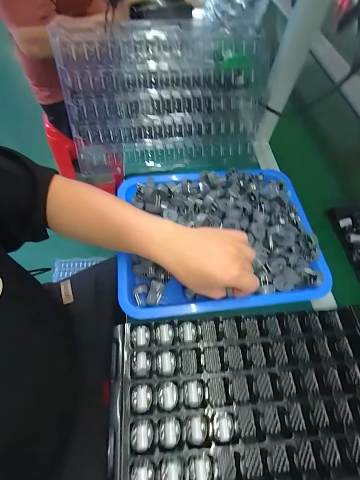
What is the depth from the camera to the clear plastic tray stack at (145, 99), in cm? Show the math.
Edge pixels: (55, 62), (268, 62)
Real span across the line of sight: about 42.2 cm
Span in pixels = 268 - 55 = 213 px
Focal length: about 250 px
Depth = focal length * real span / span in pixels = 250 * 42.2 / 213 = 49.5 cm
